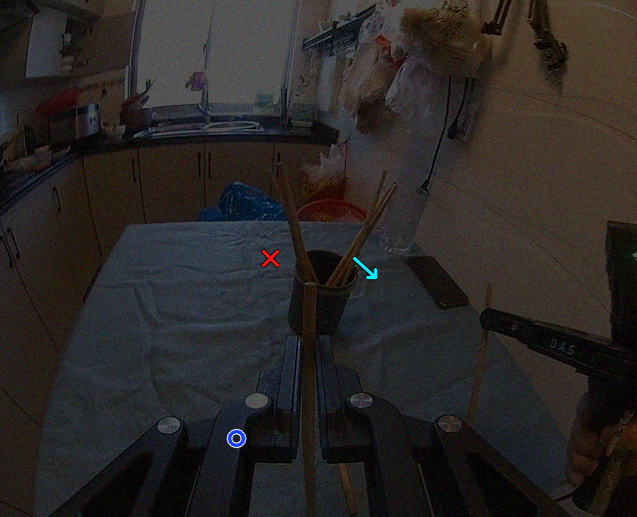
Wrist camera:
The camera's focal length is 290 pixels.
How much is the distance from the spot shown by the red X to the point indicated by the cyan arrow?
approximately 206 mm
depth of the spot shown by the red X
approximately 543 mm
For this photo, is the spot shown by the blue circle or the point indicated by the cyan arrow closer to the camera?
the spot shown by the blue circle
